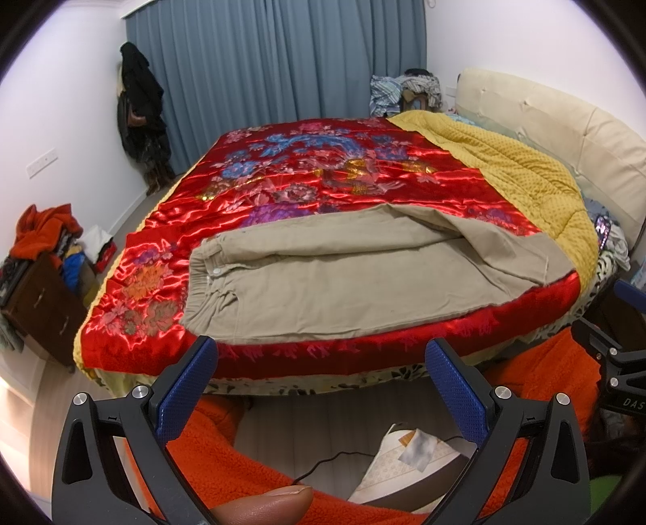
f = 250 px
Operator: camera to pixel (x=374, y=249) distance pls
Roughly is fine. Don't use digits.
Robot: nineteen inches
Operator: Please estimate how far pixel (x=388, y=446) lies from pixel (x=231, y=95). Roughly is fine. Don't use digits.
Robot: one hundred inches
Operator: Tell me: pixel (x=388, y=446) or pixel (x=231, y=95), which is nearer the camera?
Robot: pixel (x=388, y=446)
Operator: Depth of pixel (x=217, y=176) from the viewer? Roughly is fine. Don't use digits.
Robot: thirty-five inches
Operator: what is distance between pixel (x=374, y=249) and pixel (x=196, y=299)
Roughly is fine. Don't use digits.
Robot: fourteen inches
